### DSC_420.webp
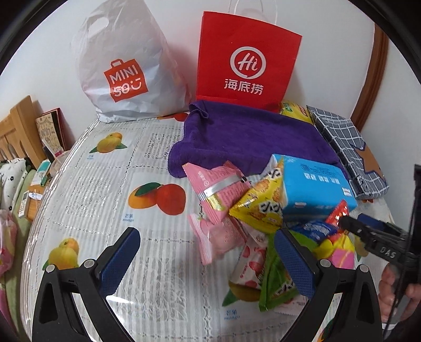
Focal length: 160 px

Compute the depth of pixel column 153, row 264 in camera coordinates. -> 0.160m
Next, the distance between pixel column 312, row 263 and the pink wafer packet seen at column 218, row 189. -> 0.131m
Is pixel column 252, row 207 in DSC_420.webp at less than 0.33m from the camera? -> yes
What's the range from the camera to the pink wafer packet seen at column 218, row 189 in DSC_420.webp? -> 0.183m
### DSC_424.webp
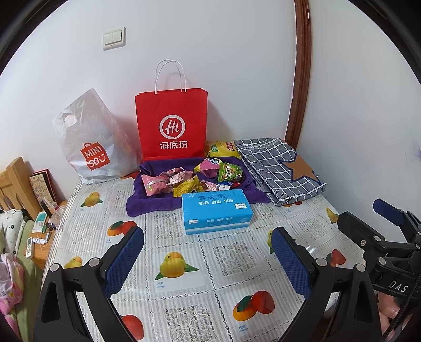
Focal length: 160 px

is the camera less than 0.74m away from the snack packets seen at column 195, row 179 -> yes
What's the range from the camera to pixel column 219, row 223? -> 0.350m
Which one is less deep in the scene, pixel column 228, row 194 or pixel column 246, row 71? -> pixel column 228, row 194
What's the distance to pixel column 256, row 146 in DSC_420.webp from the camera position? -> 0.319m
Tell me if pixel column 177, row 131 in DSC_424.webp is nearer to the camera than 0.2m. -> no
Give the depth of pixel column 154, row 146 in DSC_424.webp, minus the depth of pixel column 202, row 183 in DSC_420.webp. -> 0.340m
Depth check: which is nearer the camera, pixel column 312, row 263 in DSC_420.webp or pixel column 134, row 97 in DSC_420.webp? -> pixel column 312, row 263 in DSC_420.webp
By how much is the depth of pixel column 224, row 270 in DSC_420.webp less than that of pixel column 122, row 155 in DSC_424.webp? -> 0.315m
